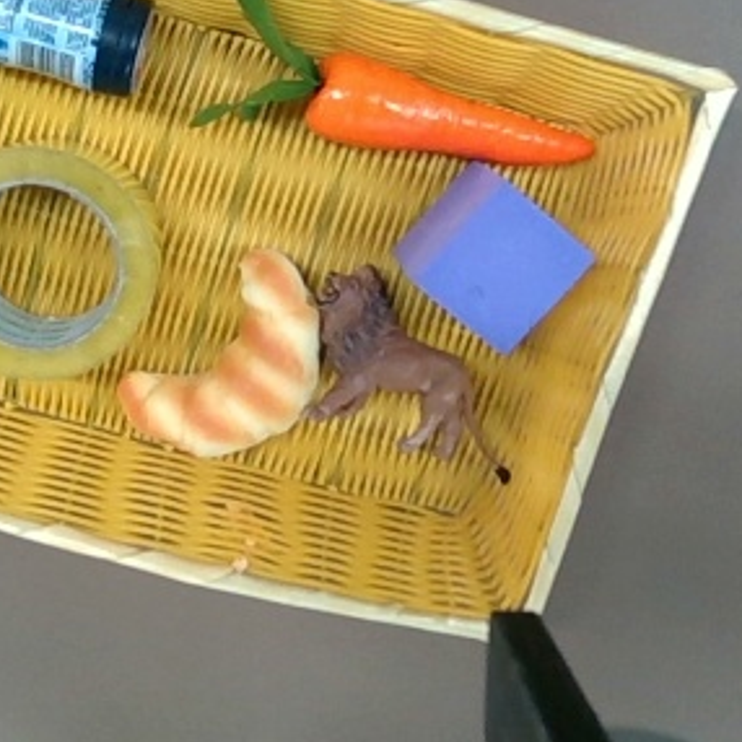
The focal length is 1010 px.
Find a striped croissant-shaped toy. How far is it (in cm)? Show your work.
Location: (214, 413)
Edge pixels: (167, 443), (310, 296)
Size in pixels = sqrt((310 - 167)**2 + (443 - 296)**2) = 205 px
Actual size ~ 10.3 cm
Depth = focal length * actual size / size in pixels = 1010 * 10.3 / 205 = 50.7 cm
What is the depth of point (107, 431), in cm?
53.7
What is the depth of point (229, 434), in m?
0.50
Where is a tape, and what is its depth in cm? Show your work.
Location: (11, 341)
Edge pixels: (37, 146), (37, 377)
Size in pixels = 377 - 146 = 231 px
Actual size ~ 10.9 cm
Depth = focal length * actual size / size in pixels = 1010 * 10.9 / 231 = 47.7 cm
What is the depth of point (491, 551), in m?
0.51
